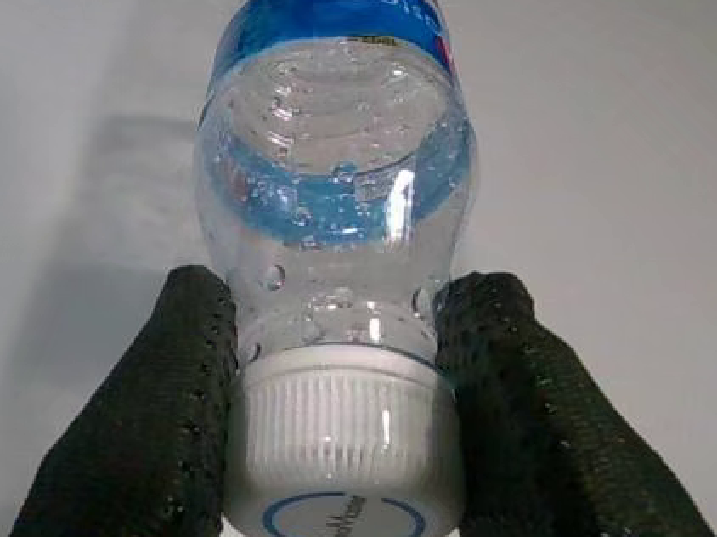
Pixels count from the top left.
[INFO] point (644, 203) distance from viewpoint: 294 millimetres
[INFO] the bottle @ (337, 150) ↔ point (136, 491) distance: 64 millimetres
[INFO] the bottle @ (337, 150) depth: 108 millimetres
[INFO] camera proximity point (604, 512) vs point (242, 56): point (604, 512)
[INFO] point (641, 323) range from camera: 242 millimetres
